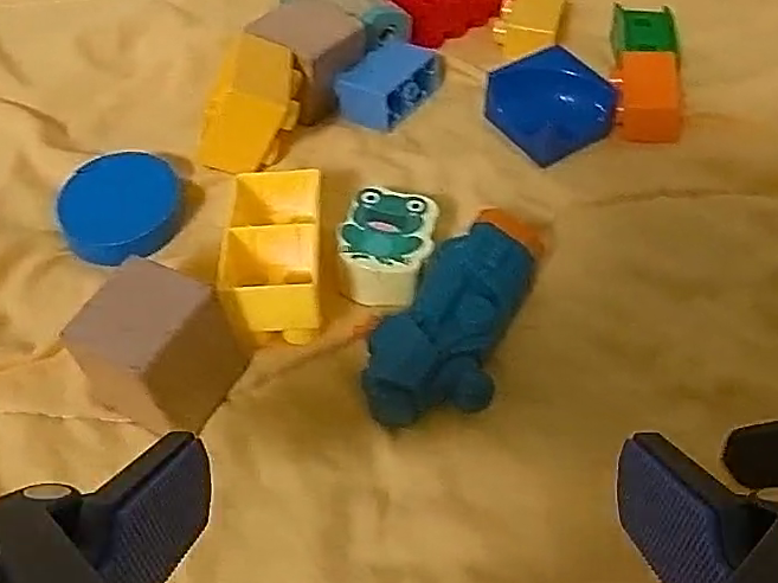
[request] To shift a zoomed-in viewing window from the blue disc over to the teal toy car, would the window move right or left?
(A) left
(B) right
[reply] B
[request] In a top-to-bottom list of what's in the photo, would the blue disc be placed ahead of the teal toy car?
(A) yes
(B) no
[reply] A
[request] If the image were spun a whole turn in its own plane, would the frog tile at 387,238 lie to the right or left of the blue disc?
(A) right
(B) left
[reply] A
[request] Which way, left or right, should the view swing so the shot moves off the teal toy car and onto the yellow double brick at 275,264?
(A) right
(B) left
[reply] B
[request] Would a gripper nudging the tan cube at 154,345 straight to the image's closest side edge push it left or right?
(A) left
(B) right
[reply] A
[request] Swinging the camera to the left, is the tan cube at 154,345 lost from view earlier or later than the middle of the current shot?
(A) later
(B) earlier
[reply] A
